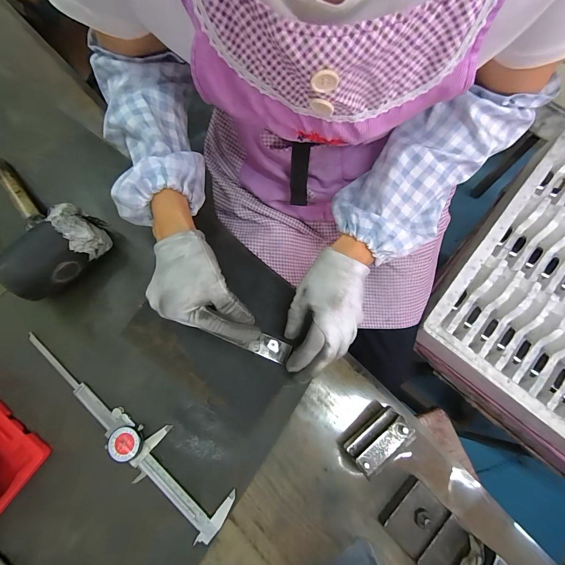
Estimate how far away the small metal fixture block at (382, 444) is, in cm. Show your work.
Endpoints: (350, 459), (400, 414)
Physical size ~ 7.4 cm
Size in pixels = sqrt((400 - 350)**2 + (459 - 414)**2) = 67 px
Focal length ~ 310 px
Depth = focal length * physical size / size in pixels = 310 * 7.4 / 67 = 34.2 cm
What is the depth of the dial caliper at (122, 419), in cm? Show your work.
Endpoints: (29, 332), (221, 529)
Physical size ~ 32.2 cm
Size in pixels = sqrt((221 - 29)**2 + (529 - 332)**2) = 275 px
Depth = focal length * physical size / size in pixels = 310 * 32.2 / 275 = 36.3 cm
